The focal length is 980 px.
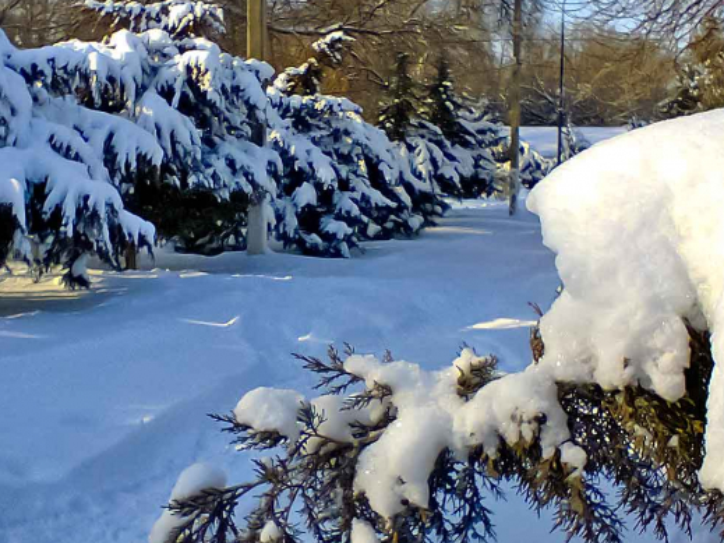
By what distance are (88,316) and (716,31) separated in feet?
18.9

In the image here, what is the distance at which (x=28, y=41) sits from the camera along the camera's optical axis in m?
21.7

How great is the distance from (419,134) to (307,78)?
5656mm

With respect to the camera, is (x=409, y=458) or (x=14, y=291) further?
(x=14, y=291)

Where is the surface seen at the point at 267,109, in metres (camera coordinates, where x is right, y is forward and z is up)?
(-1.12, 11.53, 1.91)

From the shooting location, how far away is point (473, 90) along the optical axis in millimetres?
31603

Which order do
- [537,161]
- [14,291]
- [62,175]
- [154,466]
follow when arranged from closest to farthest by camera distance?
[154,466]
[62,175]
[14,291]
[537,161]

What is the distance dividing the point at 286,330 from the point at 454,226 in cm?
1156

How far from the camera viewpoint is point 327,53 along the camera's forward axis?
15948 millimetres

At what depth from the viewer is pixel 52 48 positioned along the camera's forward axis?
8896mm

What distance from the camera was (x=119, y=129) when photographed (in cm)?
864

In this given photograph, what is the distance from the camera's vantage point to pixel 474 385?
185 cm

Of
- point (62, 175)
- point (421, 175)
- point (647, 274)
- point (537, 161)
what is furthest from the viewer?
point (537, 161)

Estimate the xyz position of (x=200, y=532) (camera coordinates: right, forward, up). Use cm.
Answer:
(-31, 186, -50)

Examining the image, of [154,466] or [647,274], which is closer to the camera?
[647,274]

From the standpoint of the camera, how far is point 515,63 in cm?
2022

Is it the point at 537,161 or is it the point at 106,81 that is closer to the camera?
the point at 106,81

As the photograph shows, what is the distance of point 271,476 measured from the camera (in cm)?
179

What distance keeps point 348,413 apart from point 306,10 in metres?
21.5

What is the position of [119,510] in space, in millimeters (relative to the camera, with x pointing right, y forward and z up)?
(-1150, 4607, -1130)

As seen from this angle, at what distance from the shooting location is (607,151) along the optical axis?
1698 millimetres

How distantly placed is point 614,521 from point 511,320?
7019mm

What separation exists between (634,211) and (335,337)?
20.3ft
